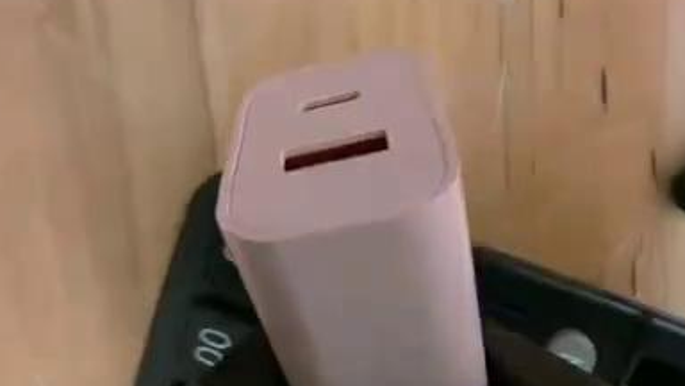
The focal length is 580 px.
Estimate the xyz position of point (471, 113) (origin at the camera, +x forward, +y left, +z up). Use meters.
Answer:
(0.130, -0.029, 0.017)

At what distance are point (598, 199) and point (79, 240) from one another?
121 mm

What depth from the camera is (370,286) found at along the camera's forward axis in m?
0.061

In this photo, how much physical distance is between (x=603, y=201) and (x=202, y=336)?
3.74 inches

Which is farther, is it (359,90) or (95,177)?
(95,177)

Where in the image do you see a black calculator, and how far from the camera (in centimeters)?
(511,297), 10.9 centimeters

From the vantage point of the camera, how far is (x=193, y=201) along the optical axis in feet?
0.409

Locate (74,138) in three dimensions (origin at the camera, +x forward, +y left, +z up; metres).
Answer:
(0.132, 0.061, 0.012)

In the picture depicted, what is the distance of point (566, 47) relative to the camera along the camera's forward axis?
127 mm

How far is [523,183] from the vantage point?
132 mm

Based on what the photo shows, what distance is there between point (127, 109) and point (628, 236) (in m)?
0.118

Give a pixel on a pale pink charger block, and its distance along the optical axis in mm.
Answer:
[352, 258], 59 mm

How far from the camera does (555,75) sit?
0.420ft

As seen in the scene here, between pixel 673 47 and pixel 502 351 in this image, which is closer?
pixel 502 351

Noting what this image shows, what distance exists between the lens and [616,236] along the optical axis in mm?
134

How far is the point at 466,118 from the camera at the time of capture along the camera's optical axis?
0.130 m

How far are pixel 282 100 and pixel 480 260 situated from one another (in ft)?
0.175

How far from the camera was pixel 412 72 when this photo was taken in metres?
0.076

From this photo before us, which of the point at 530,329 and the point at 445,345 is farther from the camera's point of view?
the point at 530,329
